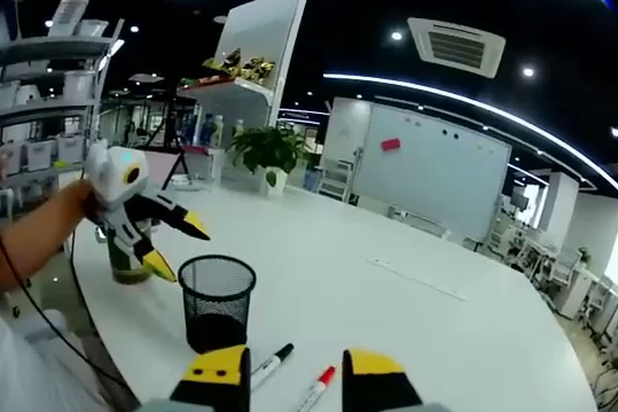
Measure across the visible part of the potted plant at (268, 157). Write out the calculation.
Actual size ≈ 26.1 cm
Edge pixels: (250, 171), (297, 136)
Apparent size = √((297 - 250)² + (171 - 136)²) = 59 px
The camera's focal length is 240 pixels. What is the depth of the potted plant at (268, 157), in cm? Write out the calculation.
Depth = focal length · actual size / apparent size = 240 · 26.1 / 59 = 106.2 cm
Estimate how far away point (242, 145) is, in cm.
103.2
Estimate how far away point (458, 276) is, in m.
0.63
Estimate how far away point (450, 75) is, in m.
2.54
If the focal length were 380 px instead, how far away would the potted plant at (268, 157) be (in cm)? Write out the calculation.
Depth = focal length · actual size / apparent size = 380 · 26.1 / 59 = 168.1 cm
